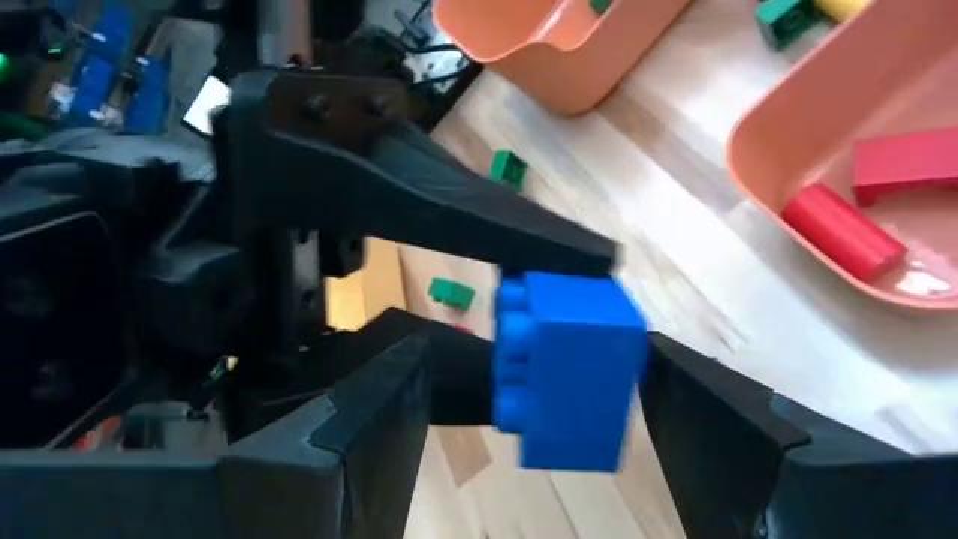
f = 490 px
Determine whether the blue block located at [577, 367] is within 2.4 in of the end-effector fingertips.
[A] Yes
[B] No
A
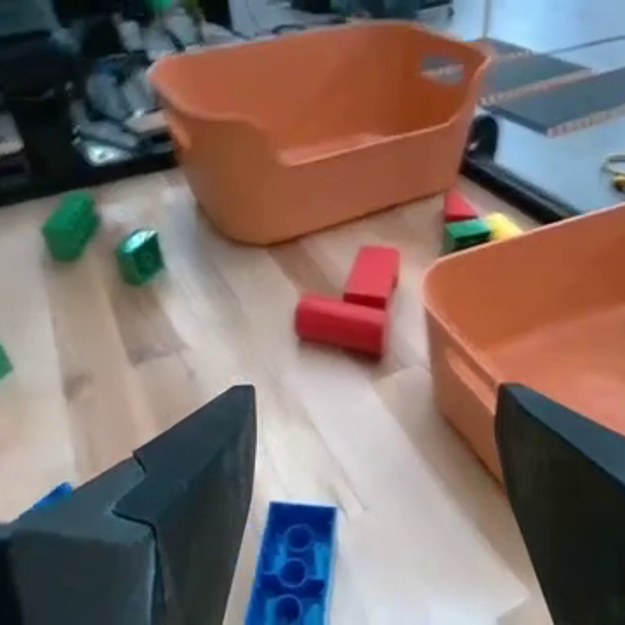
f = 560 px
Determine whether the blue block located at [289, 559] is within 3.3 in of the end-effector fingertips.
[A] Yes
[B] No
B
